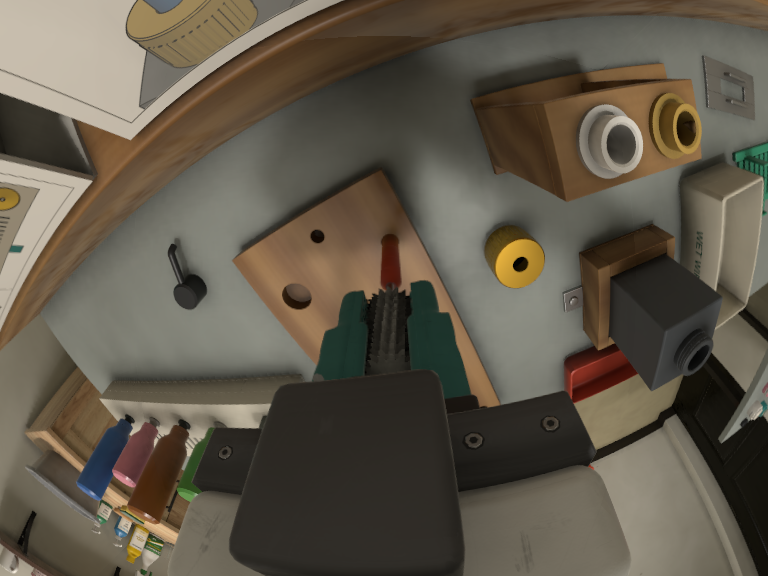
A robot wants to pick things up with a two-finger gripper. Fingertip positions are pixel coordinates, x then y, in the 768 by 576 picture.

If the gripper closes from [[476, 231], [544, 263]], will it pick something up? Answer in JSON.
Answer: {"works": true}

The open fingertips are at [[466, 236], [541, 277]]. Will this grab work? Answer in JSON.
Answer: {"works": true}

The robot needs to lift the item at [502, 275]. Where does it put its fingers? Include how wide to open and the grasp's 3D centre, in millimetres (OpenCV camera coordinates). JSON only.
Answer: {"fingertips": [[481, 276], [539, 226]], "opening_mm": 64, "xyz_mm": [103, -30, 247]}

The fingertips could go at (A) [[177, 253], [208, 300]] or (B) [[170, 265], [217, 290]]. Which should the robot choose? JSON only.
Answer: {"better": "B", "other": "finger_hits_object"}

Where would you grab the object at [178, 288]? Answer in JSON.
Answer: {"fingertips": [[166, 234], [207, 309]]}

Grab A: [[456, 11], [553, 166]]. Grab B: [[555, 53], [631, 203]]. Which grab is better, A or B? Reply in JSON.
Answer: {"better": "B", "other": "finger_hits_object"}

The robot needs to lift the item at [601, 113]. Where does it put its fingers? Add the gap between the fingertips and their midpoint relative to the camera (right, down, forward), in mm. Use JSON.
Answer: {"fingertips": [[625, 63], [651, 179]], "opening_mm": 66, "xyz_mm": [134, -86, 113]}

